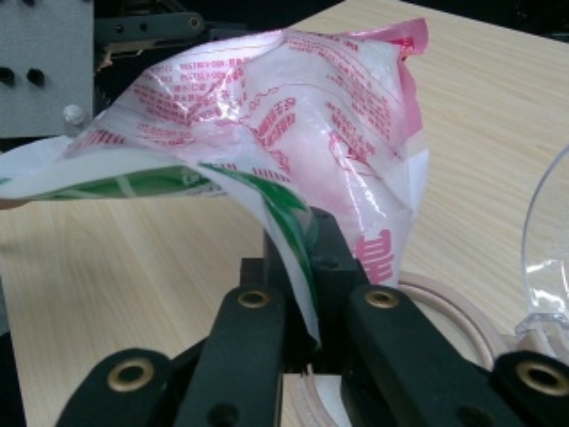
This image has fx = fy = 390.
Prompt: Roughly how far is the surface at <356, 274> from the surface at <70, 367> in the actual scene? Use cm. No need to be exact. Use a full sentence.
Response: distance from the surface at <356, 274> to the surface at <70, 367> is roughly 26 cm

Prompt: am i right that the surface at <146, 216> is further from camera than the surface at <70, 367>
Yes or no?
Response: Yes

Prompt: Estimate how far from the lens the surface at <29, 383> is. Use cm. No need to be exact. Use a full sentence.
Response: The estimated depth of the surface at <29, 383> from the camera is 25 cm.

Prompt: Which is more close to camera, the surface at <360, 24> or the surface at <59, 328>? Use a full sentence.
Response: Of the surface at <59, 328> and the surface at <360, 24>, the one nearer the lens is the surface at <59, 328>.

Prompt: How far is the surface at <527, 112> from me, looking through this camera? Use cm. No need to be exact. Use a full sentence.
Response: From the look of it, the surface at <527, 112> is 36 cm from the camera.

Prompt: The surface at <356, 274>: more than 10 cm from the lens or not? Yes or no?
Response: No

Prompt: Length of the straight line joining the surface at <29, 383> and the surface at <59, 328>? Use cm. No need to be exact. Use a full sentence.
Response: A string stretched from the surface at <29, 383> to the surface at <59, 328> would measure 4 cm.

